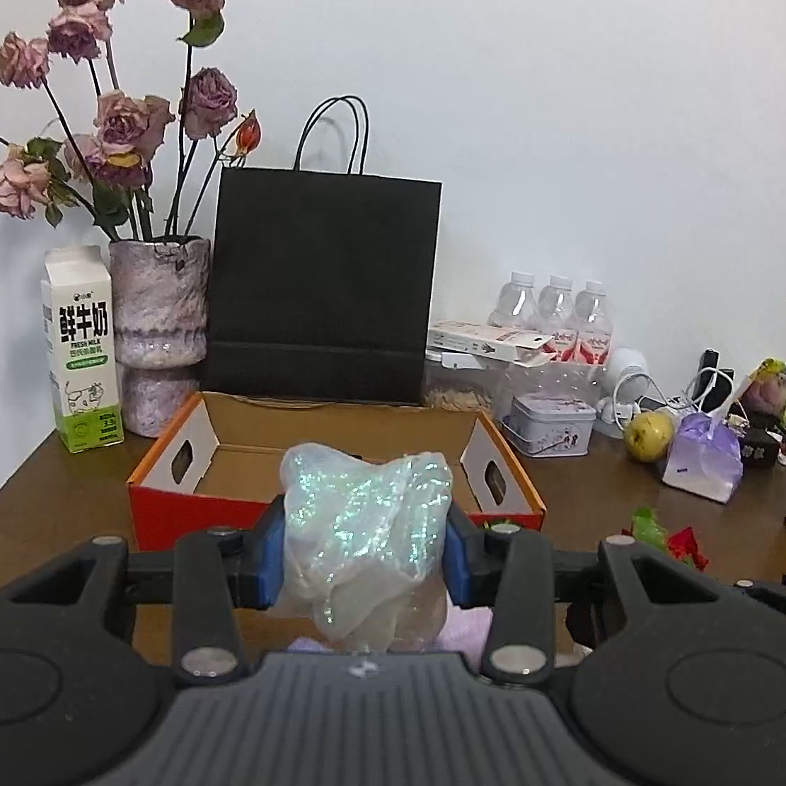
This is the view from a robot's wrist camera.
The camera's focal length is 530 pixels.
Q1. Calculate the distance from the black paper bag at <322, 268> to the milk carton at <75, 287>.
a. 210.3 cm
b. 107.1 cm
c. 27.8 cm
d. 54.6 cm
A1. c

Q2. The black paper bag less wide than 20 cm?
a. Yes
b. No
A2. b

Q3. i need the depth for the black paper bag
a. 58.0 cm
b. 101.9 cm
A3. a

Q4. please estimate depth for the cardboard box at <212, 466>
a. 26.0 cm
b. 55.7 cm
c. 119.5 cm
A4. b

